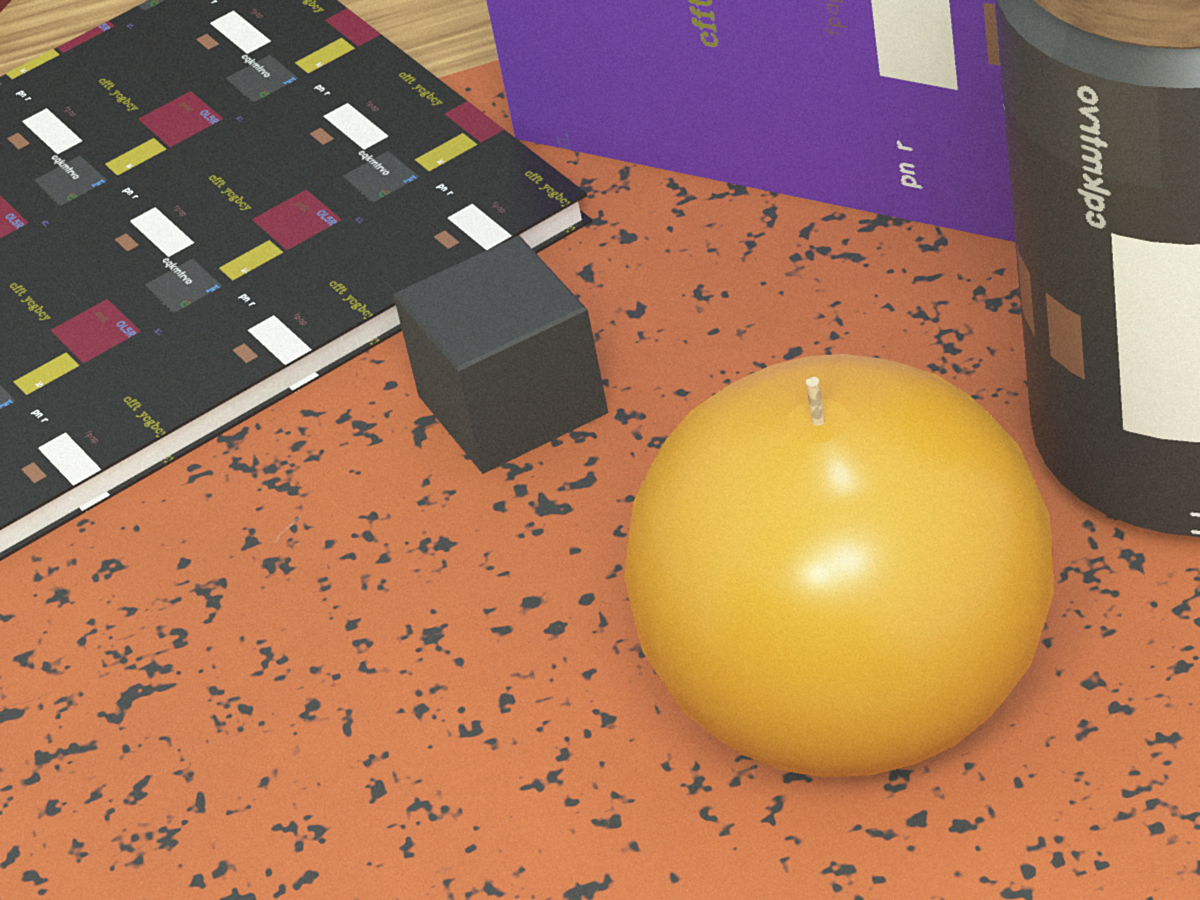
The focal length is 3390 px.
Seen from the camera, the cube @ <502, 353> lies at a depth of 29 inches.
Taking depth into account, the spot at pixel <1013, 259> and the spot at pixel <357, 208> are 6 inches apart.
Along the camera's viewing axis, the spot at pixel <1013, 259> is 31 inches out.
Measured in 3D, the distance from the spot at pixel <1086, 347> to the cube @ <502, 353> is 5 inches.
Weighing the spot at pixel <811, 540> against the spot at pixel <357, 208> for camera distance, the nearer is the spot at pixel <811, 540>.
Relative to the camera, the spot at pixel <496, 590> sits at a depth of 29 inches.
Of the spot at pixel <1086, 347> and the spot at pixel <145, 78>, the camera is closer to the spot at pixel <1086, 347>.
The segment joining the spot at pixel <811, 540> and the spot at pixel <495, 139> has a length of 9 inches.
